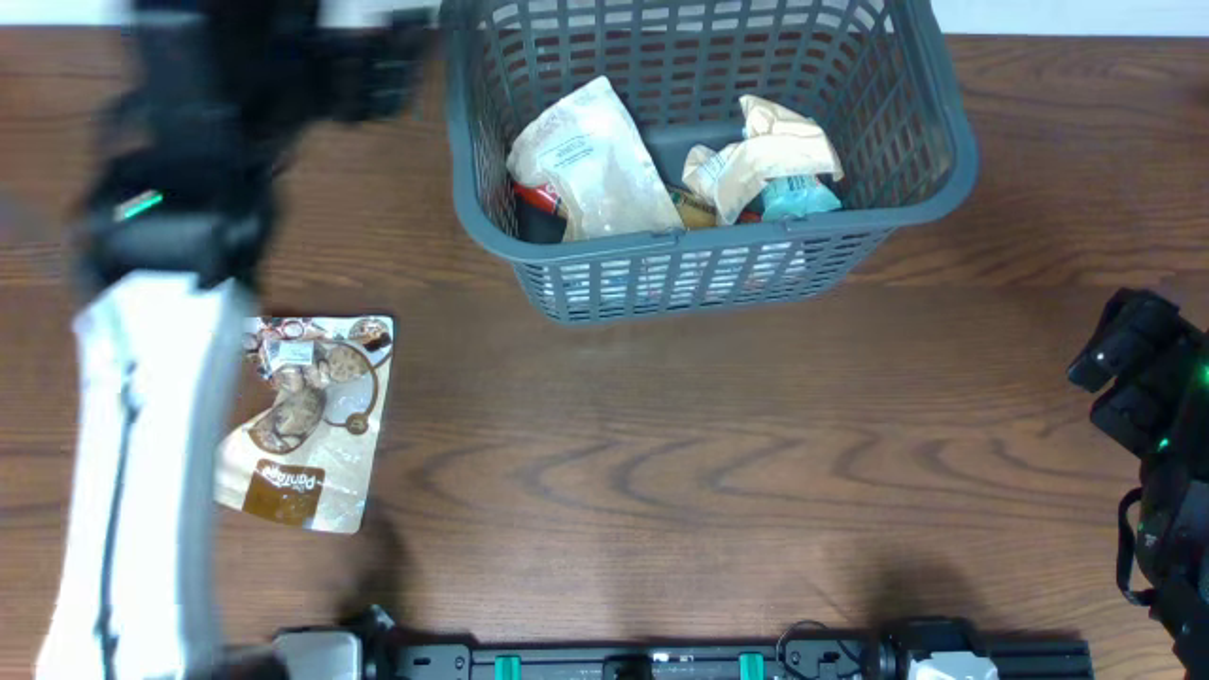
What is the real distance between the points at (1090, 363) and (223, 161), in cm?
49.2
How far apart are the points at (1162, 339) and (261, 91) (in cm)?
51.2
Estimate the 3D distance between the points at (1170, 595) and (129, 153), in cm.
53.1
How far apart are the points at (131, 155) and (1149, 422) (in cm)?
55.7
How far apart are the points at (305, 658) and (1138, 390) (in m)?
0.532
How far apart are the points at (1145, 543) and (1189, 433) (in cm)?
5.7
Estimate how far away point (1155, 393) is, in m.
0.455
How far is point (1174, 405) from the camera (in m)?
0.369
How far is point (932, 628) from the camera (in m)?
0.710
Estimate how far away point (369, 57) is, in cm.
53.4
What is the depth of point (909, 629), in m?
0.708
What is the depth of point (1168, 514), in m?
0.370
